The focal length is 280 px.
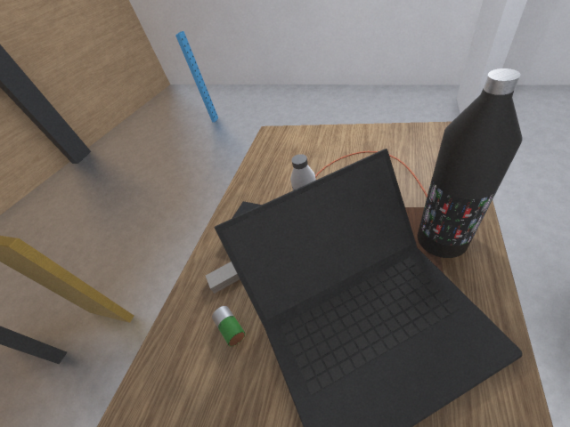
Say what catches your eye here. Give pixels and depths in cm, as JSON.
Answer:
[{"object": "bottle", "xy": [471, 166], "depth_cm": 36.3}, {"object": "laptop", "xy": [360, 303], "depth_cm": 47.5}, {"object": "battery", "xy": [228, 326], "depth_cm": 47.3}]

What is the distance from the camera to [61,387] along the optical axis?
4.647 feet

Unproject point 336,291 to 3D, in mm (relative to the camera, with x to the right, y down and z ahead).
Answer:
(91, 138, 499)

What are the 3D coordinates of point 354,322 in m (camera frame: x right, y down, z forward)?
(0.114, 0.178, 0.458)

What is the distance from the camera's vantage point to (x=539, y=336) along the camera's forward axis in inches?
46.33

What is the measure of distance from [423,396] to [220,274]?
38.4 centimetres

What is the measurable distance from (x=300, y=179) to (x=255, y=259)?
0.621 ft

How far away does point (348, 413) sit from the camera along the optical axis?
1.250 feet

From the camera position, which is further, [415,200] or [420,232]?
[415,200]

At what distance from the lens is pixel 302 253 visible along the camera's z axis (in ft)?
1.554

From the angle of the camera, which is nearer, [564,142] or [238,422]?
[238,422]

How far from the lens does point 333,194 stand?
1.540 ft

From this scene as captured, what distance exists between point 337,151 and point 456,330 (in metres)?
0.511

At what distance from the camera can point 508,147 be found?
1.112ft

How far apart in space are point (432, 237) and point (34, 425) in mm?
1915

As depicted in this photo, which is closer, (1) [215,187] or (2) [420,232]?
(2) [420,232]

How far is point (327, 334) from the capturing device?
452 mm

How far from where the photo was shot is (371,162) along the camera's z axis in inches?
18.74
